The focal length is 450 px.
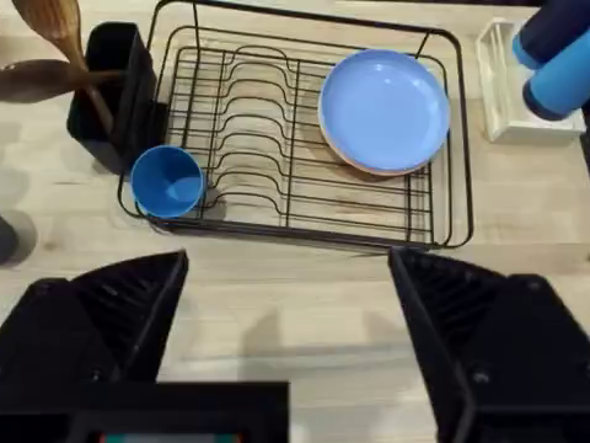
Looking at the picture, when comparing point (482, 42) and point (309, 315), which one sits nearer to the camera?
point (309, 315)

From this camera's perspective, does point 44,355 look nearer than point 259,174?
Yes

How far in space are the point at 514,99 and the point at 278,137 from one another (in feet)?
1.087

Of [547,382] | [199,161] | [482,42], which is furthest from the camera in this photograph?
[482,42]

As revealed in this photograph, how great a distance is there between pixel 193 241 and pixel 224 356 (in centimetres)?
14.6

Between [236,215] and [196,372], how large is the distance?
0.197 m

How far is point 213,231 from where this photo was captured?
577 millimetres

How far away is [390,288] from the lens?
58.3 centimetres

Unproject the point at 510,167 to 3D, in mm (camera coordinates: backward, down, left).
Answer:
(-658, -78, -311)

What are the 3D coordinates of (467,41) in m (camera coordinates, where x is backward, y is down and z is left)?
(-0.709, -0.283, -0.270)

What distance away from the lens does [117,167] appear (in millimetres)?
530

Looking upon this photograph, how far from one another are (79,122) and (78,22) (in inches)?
3.99

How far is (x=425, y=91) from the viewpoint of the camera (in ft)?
2.017

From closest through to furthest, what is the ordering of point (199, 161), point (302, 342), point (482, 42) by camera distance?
point (302, 342), point (199, 161), point (482, 42)

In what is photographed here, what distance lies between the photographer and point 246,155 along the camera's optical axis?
61.4 cm

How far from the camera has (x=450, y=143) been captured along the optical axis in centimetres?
65.4

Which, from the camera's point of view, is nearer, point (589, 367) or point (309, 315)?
point (589, 367)

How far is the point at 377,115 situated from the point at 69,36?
0.382 m

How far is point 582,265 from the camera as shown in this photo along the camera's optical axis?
624 mm

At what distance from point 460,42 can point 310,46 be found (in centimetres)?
23.7

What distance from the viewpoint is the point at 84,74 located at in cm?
44.1

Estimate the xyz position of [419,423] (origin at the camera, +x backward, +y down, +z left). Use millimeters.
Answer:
(-539, 239, -147)

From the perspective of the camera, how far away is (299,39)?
0.678m
